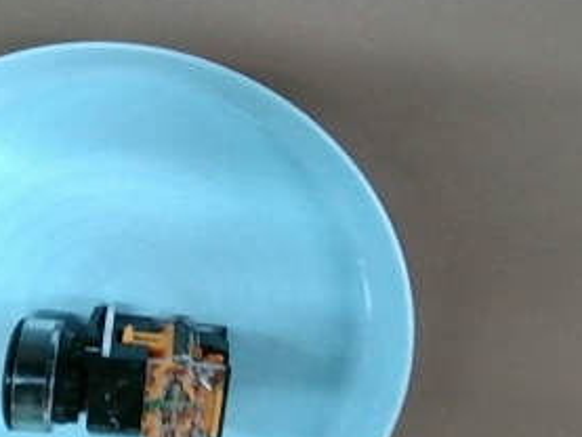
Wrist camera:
Operator: I'd like the distance from the camera to the surface at (366, 74).
Robot: 247 mm
Operator: What's the camera's distance to the surface at (538, 354)?
Robot: 278 mm
Operator: If you stretched a string from the surface at (490, 307) straight to the surface at (13, 400), how long would it be?
Robot: 153 mm
Operator: Find the distance between the surface at (490, 307) and the camera.
Robot: 272 mm
Operator: The surface at (465, 200) is how far from the surface at (227, 326)?
Robot: 86 mm
Operator: Is the surface at (442, 206) less than 100 mm from the camera?
Robot: Nope
Operator: Check whether the distance from the camera to the surface at (465, 200) is below 500 mm.
Robot: Yep
Operator: Give me the depth of the surface at (13, 400).
Robot: 232 mm
